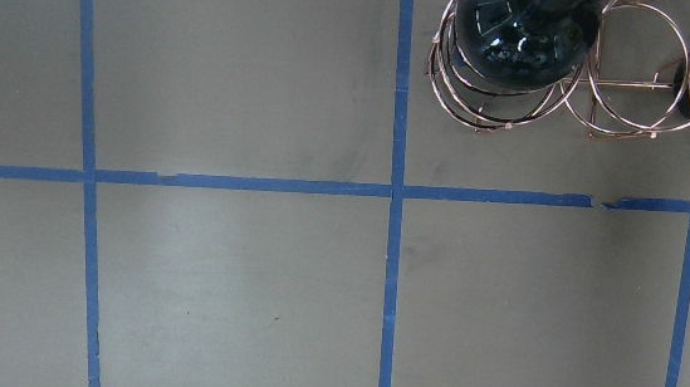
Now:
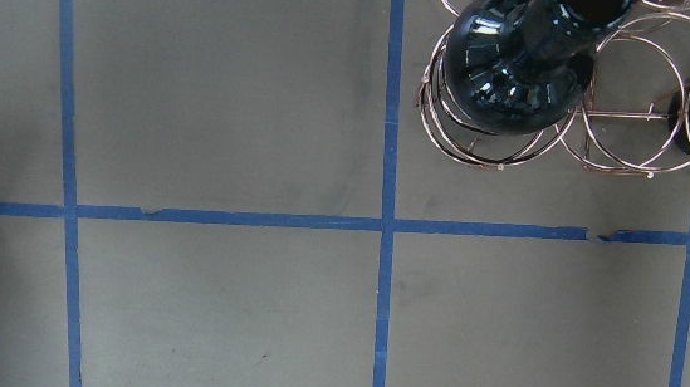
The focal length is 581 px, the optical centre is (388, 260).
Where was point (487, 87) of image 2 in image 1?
[496, 42]
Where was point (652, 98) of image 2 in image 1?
[658, 68]
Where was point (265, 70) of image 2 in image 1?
[279, 38]
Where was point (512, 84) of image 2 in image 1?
[521, 36]
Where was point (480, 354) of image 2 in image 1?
[486, 319]
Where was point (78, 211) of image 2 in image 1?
[97, 176]
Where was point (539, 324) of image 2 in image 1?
[544, 290]
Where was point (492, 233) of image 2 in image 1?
[498, 199]
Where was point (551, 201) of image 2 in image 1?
[557, 169]
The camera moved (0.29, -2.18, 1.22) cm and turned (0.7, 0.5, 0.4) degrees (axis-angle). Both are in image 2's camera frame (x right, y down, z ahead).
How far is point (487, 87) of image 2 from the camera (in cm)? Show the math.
Same point in image 1: (496, 42)
Lens distortion: small
Without the rotation = (496, 42) rotated by (-0.7, -0.5, -0.4) degrees = (489, 50)
Shift in y = 50 - 87 = -37 px
Pixels from centre = 50 - 260 = -210 px
Depth = (focal length × move down - pixels from centre × move ahead) / shift = (581 × (-2.18) - (-210) × 1.22) / (-37) = (-1266.58 - (-256.2)) / (-37) = -1010.38 / (-37) = 27.3 cm
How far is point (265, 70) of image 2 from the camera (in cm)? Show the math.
Same point in image 1: (279, 38)
Lens distortion: small
Without the rotation = (279, 38) rotated by (-0.7, -0.5, -0.4) degrees = (273, 47)
Shift in y = 47 - 70 = -23 px
Pixels from centre = 47 - 260 = -213 px
Depth = (focal length × move down - pixels from centre × move ahead) / shift = (581 × (-2.18) - (-213) × 1.22) / (-23) = (-1266.58 - (-259.86)) / (-23) = -1006.72 / (-23) = 43.8 cm
